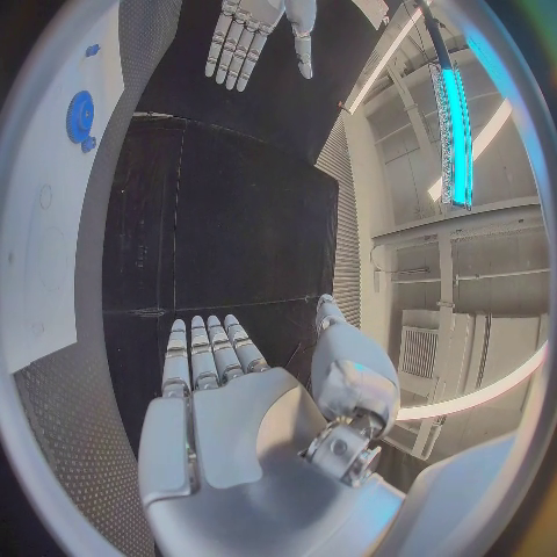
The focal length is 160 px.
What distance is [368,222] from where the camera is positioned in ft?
5.377

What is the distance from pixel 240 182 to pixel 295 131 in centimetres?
46.7

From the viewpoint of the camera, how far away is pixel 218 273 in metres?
0.776

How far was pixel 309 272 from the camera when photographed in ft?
3.462

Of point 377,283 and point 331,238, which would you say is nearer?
point 331,238

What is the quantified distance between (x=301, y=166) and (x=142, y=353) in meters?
1.336

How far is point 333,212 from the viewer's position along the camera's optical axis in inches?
46.76

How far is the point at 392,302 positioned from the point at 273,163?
2.218 metres

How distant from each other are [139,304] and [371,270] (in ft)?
6.791

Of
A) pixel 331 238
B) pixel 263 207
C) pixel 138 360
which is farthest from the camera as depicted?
pixel 331 238

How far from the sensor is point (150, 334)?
1.992 ft

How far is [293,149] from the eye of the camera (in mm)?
940

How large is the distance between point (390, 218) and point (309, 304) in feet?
6.919

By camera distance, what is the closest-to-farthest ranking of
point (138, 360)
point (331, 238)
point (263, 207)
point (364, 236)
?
point (138, 360)
point (263, 207)
point (331, 238)
point (364, 236)

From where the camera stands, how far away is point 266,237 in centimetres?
89.3

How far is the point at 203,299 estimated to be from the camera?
29.33 inches

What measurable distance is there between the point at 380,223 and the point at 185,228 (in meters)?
2.248

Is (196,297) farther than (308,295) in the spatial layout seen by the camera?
No

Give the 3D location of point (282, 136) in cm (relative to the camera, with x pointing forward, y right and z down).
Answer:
(85.4, 6.0, -72.9)

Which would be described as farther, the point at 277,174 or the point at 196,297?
the point at 277,174

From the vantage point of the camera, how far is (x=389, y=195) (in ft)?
6.848

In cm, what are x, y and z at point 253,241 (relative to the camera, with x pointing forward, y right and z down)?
(85.8, -11.0, -15.8)

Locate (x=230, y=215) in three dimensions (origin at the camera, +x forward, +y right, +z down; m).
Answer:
(0.788, -0.228, -0.264)
